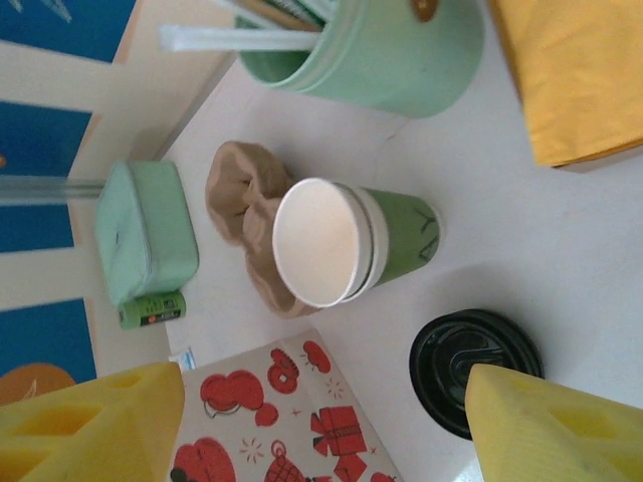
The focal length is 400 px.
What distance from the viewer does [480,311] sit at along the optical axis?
0.293 metres

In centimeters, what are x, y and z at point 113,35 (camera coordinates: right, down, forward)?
(-26.8, -26.7, 50.7)

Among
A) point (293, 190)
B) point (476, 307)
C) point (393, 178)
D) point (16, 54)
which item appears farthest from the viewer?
point (16, 54)

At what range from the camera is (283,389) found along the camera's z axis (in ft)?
1.289

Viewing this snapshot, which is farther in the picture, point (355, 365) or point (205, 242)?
point (205, 242)

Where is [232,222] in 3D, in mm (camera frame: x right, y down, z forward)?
(-101, -22, 461)

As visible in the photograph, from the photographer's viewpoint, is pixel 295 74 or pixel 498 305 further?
pixel 498 305

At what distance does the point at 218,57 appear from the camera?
597 mm

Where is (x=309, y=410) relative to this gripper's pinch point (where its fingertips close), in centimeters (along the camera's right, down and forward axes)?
(-1.1, 13.5, 29.8)

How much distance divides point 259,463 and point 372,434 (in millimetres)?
133

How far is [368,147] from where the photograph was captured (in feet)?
1.282

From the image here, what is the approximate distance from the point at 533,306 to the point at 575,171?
10.0cm

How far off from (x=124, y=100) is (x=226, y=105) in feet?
0.630

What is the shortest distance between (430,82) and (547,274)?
162mm

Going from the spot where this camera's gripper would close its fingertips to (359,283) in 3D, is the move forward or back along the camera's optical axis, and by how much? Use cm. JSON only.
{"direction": "forward", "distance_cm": 16.2}

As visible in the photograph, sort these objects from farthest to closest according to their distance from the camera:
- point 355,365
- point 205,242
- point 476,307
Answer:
point 205,242 → point 355,365 → point 476,307

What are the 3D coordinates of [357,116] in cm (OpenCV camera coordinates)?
(3.8, -12.5, 39.7)

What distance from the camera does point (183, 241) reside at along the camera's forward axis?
669 mm

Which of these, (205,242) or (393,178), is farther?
(205,242)

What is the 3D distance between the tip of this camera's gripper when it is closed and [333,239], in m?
0.195

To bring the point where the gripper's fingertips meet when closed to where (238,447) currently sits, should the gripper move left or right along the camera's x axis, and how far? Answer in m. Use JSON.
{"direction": "left", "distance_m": 0.070}

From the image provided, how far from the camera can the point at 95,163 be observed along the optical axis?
0.795m

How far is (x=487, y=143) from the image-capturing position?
30.4 centimetres

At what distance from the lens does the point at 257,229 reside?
1.330 feet

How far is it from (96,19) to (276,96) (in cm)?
23.8

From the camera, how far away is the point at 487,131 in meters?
0.303

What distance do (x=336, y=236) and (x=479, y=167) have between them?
130mm
